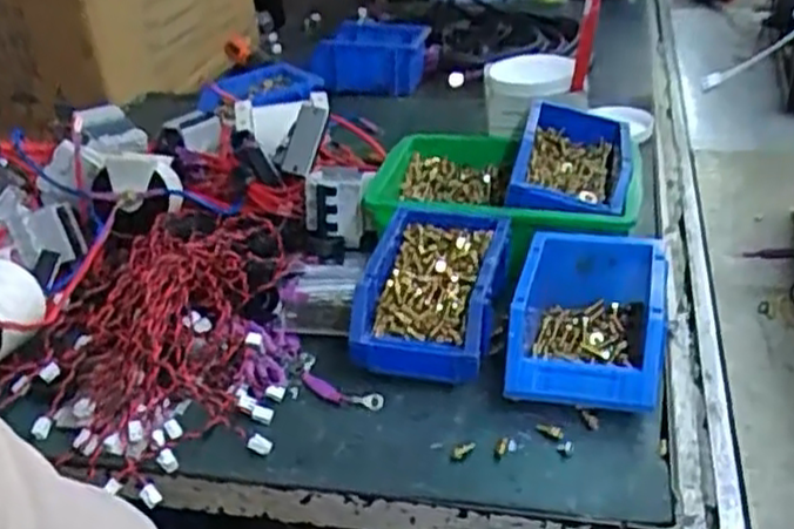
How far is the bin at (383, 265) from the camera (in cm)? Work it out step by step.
Opposite edges: (441, 210), (417, 380)
Actual size ≈ 14.4 cm
Apparent size = √((441 - 417)² + (380 - 210)²) = 172 px
Focal length ≈ 830 px
Depth = focal length · actual size / apparent size = 830 · 14.4 / 172 = 69.5 cm
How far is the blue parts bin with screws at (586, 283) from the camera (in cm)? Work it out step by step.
Opposite edges: (584, 234), (584, 407)
Actual size ≈ 13.5 cm
Apparent size = 407 - 234 = 173 px
Depth = focal length · actual size / apparent size = 830 · 13.5 / 173 = 64.8 cm
